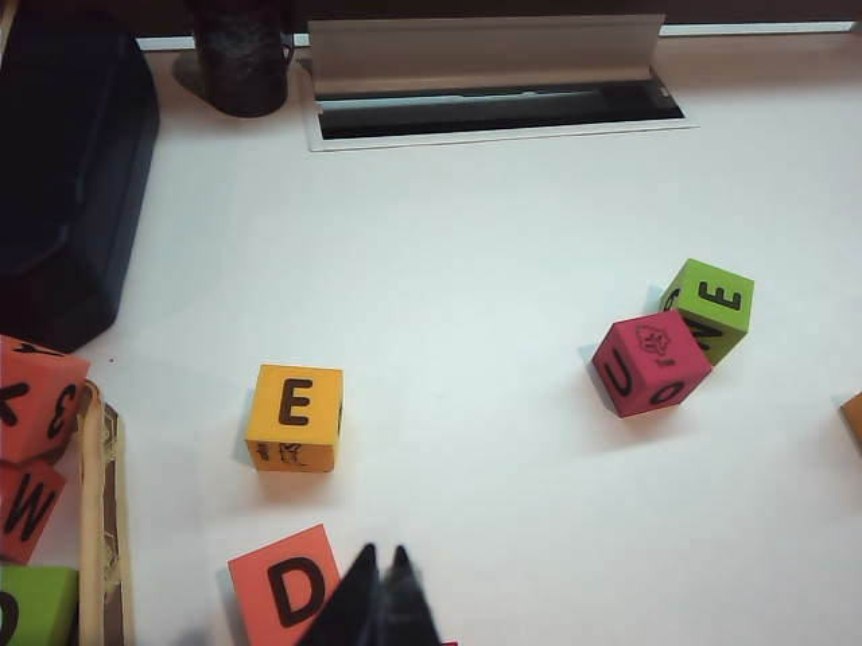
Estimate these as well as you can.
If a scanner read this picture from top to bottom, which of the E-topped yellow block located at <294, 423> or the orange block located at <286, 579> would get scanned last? The orange block.
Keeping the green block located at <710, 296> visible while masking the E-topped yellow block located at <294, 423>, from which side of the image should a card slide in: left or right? Left.
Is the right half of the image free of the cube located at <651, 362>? No.
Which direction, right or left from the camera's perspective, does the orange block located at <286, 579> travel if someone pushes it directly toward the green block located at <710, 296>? Right.
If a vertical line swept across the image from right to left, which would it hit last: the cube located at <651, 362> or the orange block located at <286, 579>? The orange block.
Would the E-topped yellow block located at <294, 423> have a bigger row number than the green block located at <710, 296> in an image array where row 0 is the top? Yes.
